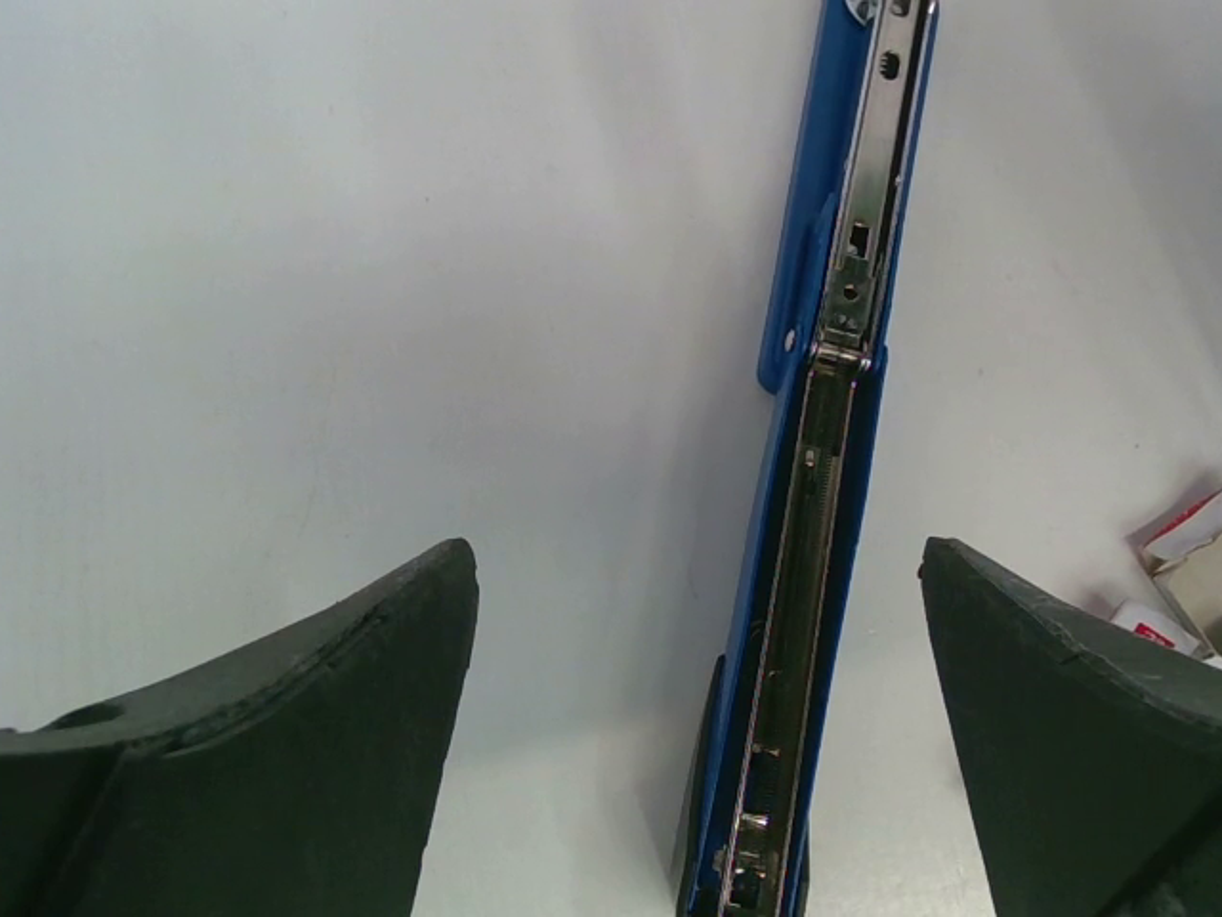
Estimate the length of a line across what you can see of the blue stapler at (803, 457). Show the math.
True size ≈ 2.5 cm
Opposite edges: (766, 452), (870, 467)
Apparent size = √((870 - 766)² + (467 - 452)²) = 105 px
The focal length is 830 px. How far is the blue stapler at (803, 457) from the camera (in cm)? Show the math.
Distance = focal length · true size / apparent size = 830 · 2.5 / 105 = 19.8 cm
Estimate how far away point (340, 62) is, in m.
0.23
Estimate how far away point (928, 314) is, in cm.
24.1
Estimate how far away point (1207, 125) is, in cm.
27.5
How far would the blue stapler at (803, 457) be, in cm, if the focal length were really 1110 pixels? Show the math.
Distance = focal length · true size / apparent size = 1110 · 2.5 / 105 = 26.4 cm
